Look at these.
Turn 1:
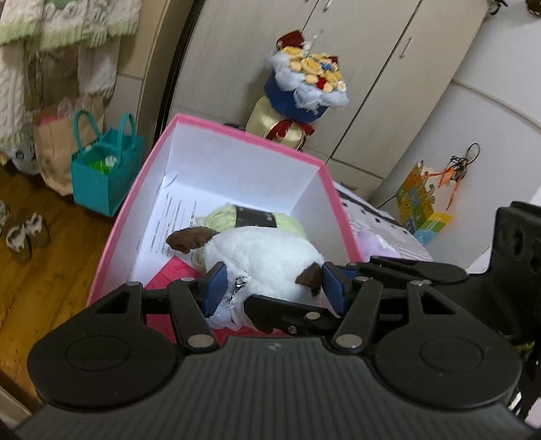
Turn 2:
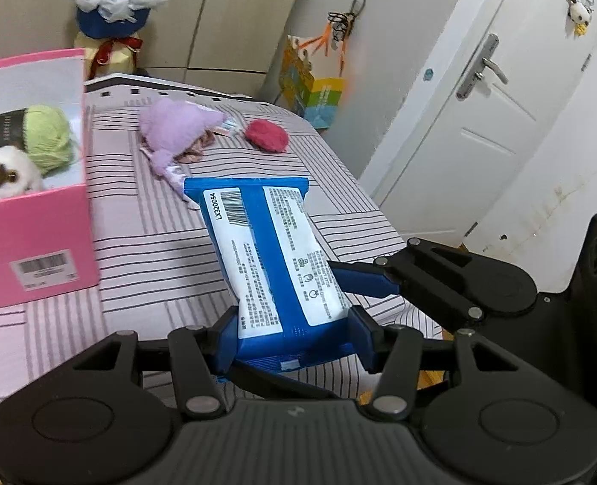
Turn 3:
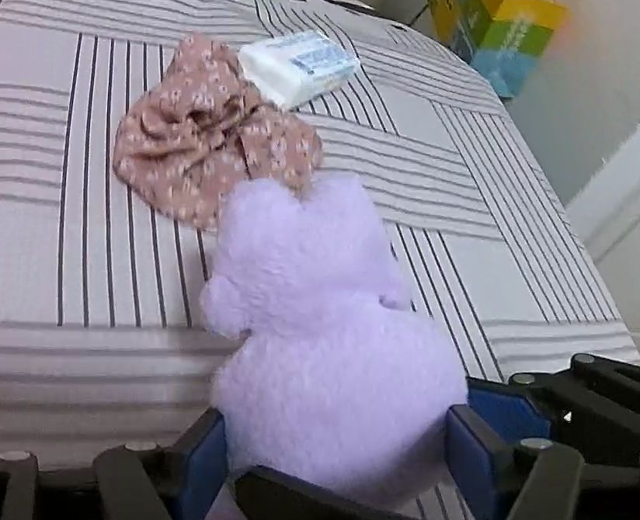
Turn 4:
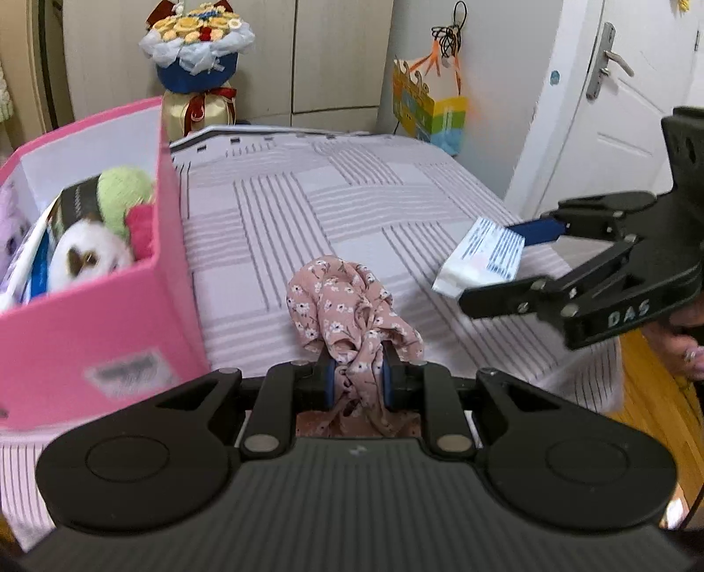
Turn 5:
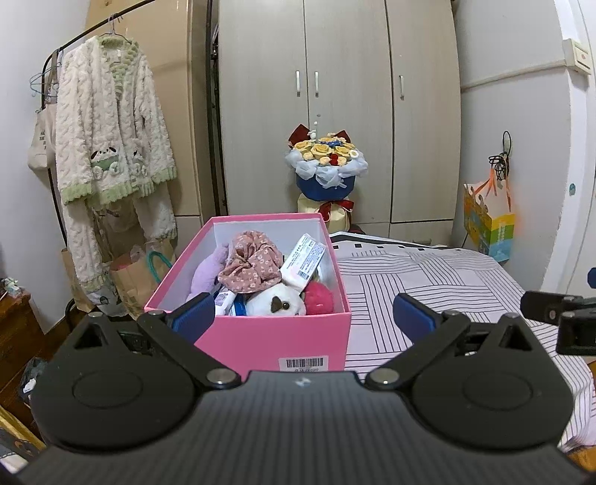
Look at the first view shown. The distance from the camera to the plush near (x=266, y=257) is 148mm.
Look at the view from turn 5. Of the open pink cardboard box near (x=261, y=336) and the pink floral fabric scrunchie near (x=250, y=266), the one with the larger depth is the pink floral fabric scrunchie.
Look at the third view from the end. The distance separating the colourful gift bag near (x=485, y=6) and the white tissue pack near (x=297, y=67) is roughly 504mm.
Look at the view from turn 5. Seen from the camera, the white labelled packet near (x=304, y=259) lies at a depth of 390mm.
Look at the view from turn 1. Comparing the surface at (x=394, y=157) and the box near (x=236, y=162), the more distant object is the surface at (x=394, y=157).
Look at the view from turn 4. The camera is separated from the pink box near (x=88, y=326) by 110mm.
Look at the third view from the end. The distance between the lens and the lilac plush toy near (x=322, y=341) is 148mm.
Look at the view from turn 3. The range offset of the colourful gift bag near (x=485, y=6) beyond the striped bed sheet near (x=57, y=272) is 485mm.
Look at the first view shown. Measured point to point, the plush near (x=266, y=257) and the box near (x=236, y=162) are 203mm apart.
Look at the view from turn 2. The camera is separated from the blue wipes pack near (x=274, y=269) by 165mm.
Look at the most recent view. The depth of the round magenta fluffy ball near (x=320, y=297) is 359mm.
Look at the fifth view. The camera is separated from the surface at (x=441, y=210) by 1196mm.
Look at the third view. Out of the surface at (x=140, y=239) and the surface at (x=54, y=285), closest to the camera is the surface at (x=54, y=285).
